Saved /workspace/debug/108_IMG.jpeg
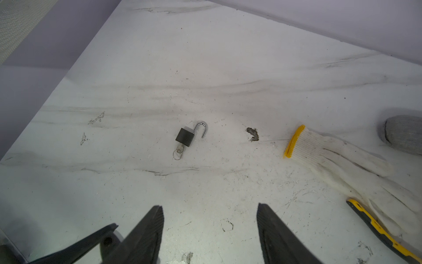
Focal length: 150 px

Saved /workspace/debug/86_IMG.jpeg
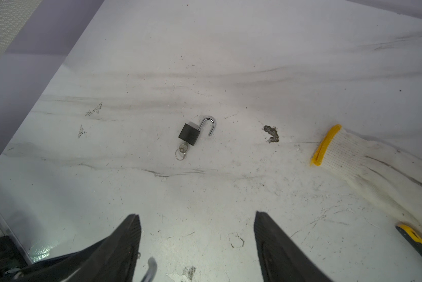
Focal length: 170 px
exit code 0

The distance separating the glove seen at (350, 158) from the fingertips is 27 cm.
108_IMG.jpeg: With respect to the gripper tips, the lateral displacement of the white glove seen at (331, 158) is 22 cm to the right.
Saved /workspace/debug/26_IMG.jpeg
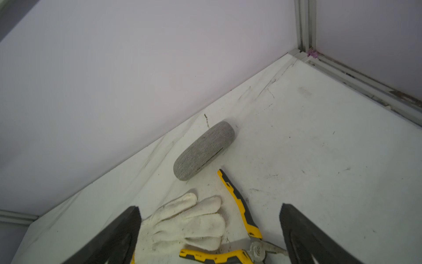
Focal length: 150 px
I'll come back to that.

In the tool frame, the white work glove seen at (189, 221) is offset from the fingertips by 3 cm to the left, 17 cm down and 10 cm forward.
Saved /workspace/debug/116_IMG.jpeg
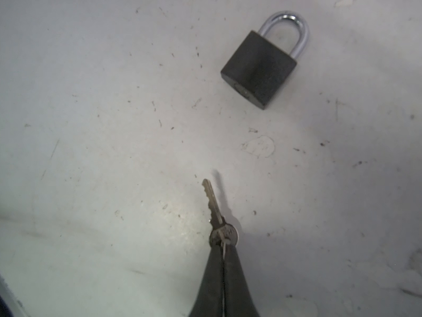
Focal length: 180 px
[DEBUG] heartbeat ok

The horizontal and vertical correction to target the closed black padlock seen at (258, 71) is 2 cm to the right and 8 cm up.
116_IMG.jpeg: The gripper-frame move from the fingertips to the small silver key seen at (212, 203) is 0 cm to the left, 2 cm up and 2 cm forward.
